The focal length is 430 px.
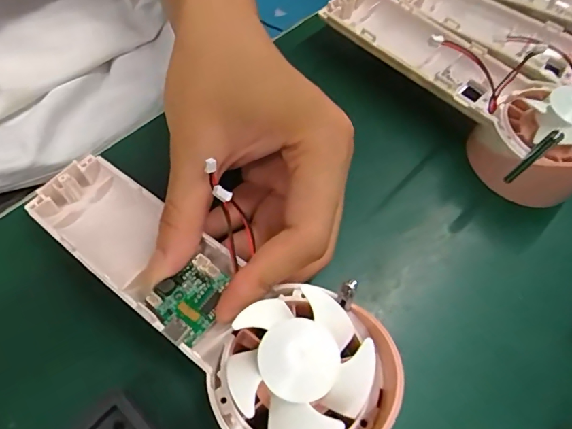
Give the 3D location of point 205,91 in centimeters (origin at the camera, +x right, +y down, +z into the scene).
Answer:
(-3.3, -5.0, 17.1)

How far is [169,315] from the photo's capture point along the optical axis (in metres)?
0.17

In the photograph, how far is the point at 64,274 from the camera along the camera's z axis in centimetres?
18.7

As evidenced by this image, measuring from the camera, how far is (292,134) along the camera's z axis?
162mm

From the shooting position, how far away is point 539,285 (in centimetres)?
24.7

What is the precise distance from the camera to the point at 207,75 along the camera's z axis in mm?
173

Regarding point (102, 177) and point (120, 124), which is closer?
point (102, 177)

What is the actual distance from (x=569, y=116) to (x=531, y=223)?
67mm

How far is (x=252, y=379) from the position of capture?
0.14m

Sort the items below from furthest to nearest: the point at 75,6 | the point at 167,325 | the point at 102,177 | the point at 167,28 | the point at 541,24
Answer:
1. the point at 167,28
2. the point at 75,6
3. the point at 541,24
4. the point at 102,177
5. the point at 167,325

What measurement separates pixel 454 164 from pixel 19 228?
23.5cm

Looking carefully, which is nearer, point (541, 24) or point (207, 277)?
point (207, 277)

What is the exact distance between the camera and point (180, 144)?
0.570ft

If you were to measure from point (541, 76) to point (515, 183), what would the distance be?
69 millimetres

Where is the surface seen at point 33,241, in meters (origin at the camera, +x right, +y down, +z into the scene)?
(-0.118, 0.012, 0.192)

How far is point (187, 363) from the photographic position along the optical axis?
180 millimetres

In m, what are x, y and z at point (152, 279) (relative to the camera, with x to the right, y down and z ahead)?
(-0.055, 0.026, 0.171)

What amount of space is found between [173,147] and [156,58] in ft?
0.76

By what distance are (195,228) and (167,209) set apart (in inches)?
0.55

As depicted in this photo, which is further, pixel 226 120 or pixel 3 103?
pixel 3 103

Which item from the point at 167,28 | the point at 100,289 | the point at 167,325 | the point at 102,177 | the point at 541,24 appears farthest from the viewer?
the point at 167,28

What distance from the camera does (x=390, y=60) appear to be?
0.25 metres
